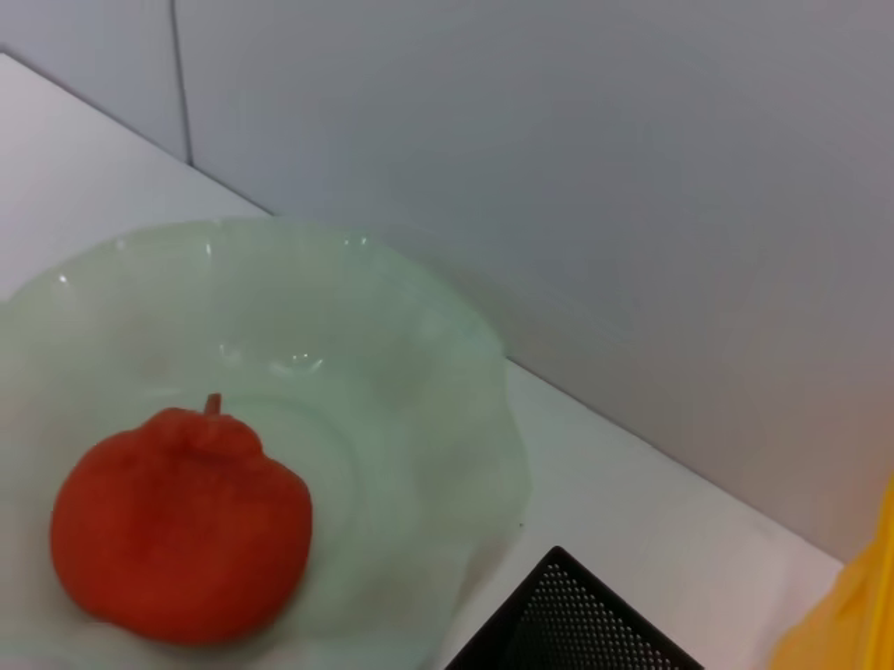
A gripper closing on the orange needs an opening of about 8.5 centimeters.
Ranking the orange and the pale green fruit plate by depth, the farther comes out as the pale green fruit plate.
